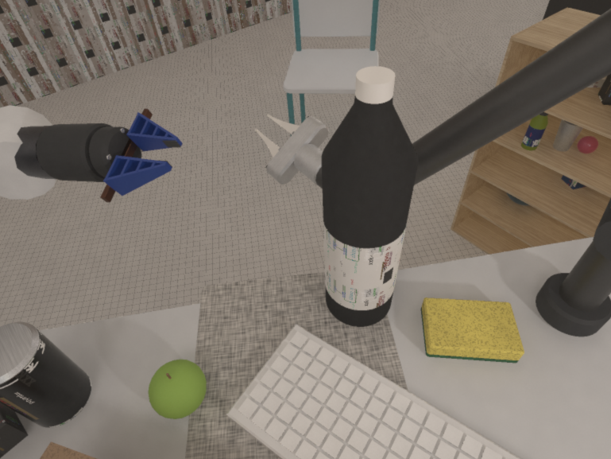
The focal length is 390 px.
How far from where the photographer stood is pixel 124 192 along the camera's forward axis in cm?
40.6

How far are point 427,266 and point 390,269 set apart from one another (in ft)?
0.507

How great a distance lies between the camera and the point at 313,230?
5.951ft

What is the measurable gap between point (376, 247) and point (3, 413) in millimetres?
430

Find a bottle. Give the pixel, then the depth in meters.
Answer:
[366,201], 0.344 meters

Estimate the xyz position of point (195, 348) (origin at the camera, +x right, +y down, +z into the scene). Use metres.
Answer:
(-0.138, 0.149, 0.495)

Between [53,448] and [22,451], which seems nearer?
[53,448]

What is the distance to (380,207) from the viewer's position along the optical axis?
0.349 meters

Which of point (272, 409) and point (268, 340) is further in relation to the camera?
point (268, 340)

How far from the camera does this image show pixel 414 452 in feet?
1.278

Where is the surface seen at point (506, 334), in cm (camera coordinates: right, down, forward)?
(23.3, 12.1, 45.8)

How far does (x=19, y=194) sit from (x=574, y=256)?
28.69 inches

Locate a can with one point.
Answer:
(34, 375)

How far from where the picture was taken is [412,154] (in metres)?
0.344

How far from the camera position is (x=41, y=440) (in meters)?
0.432

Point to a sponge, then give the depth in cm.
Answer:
(470, 330), 46.4 cm

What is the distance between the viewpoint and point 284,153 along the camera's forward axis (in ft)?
2.029

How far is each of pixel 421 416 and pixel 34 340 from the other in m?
0.392

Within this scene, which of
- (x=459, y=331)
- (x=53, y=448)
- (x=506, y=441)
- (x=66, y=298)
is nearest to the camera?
(x=53, y=448)

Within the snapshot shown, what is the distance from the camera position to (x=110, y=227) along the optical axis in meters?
1.900
